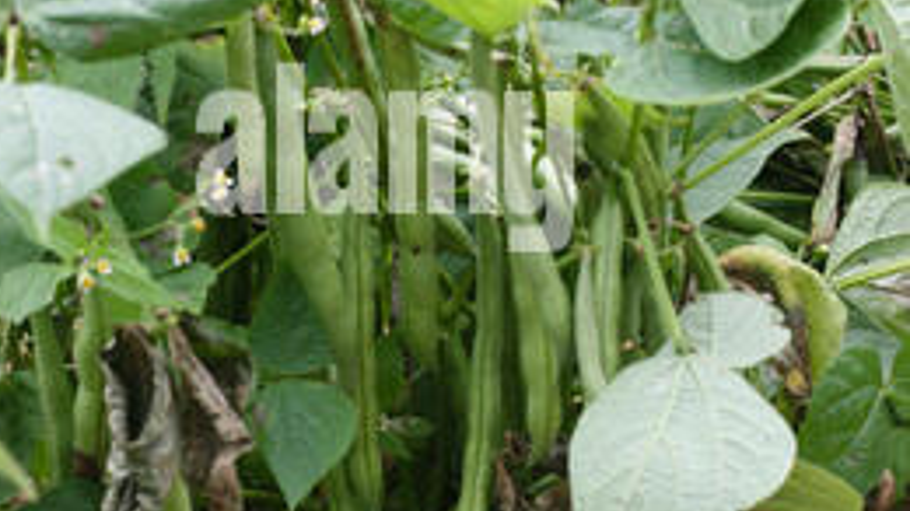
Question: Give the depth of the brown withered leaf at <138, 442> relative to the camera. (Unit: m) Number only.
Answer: 0.740

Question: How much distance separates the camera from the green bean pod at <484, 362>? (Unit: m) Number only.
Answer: 0.788

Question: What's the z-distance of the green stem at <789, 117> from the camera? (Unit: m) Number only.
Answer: 0.814

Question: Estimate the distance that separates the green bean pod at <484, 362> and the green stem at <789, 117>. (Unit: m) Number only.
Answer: 0.108

